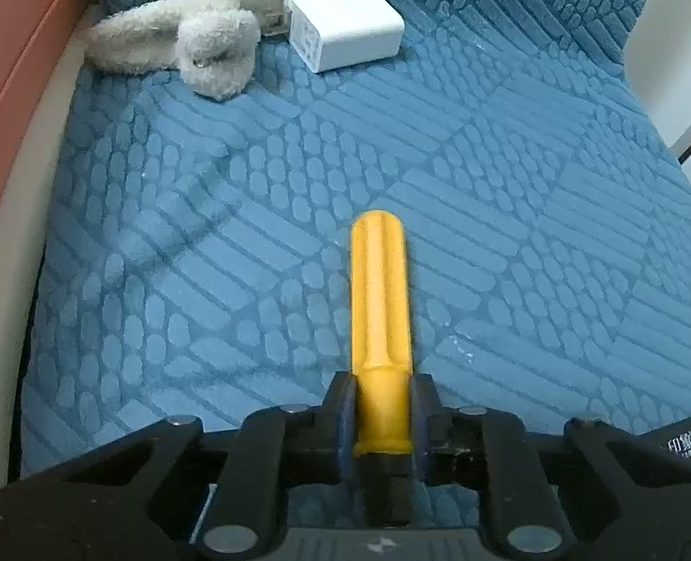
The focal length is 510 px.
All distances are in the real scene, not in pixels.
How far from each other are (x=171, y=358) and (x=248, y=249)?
0.05 metres

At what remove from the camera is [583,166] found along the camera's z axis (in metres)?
0.27

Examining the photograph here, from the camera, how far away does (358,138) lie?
0.25m

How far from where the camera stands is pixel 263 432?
0.312 ft

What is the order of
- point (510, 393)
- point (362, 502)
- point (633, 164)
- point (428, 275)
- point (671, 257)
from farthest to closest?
point (633, 164)
point (671, 257)
point (428, 275)
point (510, 393)
point (362, 502)

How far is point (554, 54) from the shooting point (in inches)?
12.72

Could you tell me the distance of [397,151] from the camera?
0.25 meters

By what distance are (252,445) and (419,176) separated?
17.8cm

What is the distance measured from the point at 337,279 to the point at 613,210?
16.2 cm

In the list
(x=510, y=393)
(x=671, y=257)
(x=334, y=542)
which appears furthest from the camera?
(x=671, y=257)

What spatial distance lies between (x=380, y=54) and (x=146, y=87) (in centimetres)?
13.0

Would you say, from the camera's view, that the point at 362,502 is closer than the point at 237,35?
Yes

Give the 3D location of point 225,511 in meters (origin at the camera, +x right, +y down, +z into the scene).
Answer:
(-0.018, 0.033, 0.068)

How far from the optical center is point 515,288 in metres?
0.22

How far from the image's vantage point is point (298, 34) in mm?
262

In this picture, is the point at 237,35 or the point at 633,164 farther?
the point at 633,164

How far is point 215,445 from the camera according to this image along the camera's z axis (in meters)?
0.10

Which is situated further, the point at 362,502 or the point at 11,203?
the point at 11,203

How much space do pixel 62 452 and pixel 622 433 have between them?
0.17m

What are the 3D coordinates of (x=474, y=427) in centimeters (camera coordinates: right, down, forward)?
(2.7, 3.2, 10.6)

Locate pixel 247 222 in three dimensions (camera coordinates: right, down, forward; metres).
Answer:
(-0.041, -0.024, 0.211)

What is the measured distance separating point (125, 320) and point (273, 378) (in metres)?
0.06

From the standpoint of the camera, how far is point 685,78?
0.38 m
